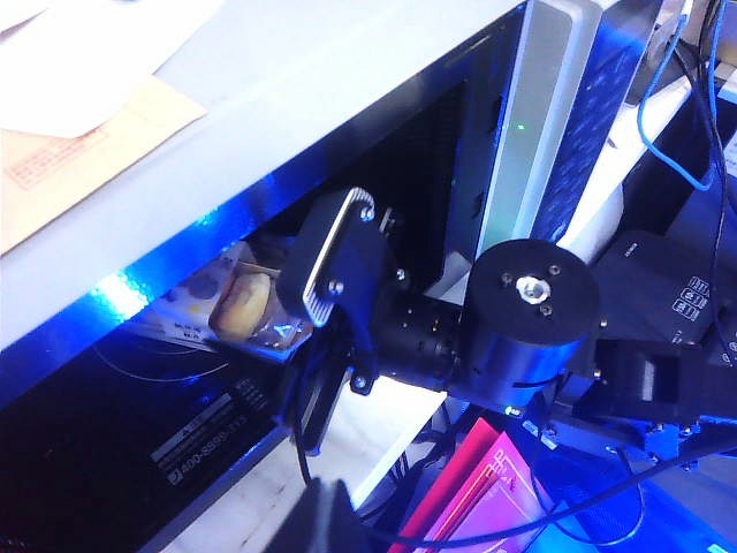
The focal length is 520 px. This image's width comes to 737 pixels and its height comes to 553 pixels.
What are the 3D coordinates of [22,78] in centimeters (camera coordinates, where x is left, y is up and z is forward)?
(14.8, 8.2, 21.7)

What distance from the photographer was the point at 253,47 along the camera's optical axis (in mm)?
227

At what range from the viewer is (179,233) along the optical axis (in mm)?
177

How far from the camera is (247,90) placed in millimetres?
212

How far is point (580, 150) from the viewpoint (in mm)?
344

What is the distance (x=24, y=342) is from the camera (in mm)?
159

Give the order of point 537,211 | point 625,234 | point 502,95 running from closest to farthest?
point 502,95 → point 537,211 → point 625,234

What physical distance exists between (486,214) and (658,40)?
31.6 centimetres

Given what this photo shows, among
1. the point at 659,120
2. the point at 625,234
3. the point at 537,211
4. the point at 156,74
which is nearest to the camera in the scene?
the point at 156,74

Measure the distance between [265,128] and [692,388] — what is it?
0.810ft

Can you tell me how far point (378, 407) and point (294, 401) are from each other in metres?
0.121

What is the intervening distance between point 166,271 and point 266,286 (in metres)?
0.158

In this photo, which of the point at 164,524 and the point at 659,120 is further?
the point at 659,120

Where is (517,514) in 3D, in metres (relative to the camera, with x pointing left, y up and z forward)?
(-0.178, -0.302, 0.670)

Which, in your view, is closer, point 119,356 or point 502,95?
point 502,95

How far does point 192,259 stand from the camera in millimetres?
191

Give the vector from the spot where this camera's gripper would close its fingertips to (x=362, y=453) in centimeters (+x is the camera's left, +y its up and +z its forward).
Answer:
(0.3, -9.6, 30.3)

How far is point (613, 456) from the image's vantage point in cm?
28.6

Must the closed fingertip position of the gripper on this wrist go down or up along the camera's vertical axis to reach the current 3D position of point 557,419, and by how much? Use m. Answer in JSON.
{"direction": "down", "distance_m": 0.039}

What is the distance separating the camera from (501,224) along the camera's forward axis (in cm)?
38.4

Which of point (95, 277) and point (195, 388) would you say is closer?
point (95, 277)

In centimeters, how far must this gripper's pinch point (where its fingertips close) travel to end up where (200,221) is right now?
11.6

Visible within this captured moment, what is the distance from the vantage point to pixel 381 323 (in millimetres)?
301

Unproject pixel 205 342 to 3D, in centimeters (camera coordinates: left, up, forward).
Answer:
(12.1, -4.6, 36.6)

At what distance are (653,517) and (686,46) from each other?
0.552 m

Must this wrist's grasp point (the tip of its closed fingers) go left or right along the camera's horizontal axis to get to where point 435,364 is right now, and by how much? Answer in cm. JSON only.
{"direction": "right", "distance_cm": 4.2}

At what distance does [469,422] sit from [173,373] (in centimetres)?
53.7
